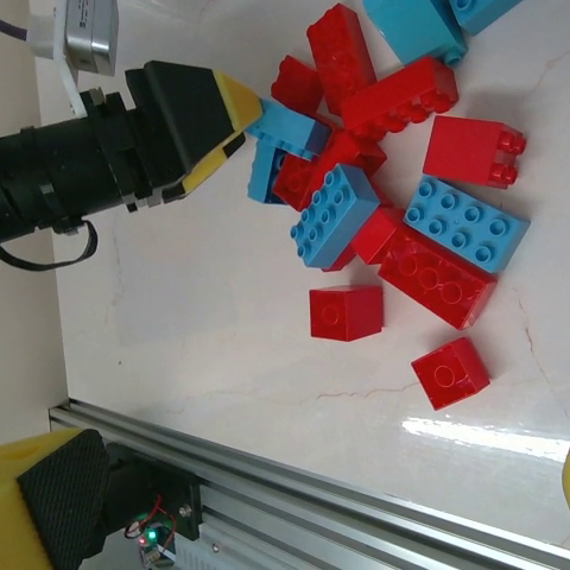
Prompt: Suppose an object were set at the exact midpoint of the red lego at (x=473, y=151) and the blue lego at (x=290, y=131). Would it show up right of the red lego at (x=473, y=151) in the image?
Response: No

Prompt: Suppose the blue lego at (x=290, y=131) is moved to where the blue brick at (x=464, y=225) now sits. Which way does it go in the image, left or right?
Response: Right

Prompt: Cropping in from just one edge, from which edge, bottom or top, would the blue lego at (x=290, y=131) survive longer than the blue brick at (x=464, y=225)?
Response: Bottom

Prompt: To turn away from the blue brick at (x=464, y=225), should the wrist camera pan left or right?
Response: Left

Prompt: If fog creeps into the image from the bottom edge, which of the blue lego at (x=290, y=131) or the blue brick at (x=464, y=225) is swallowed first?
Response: The blue brick

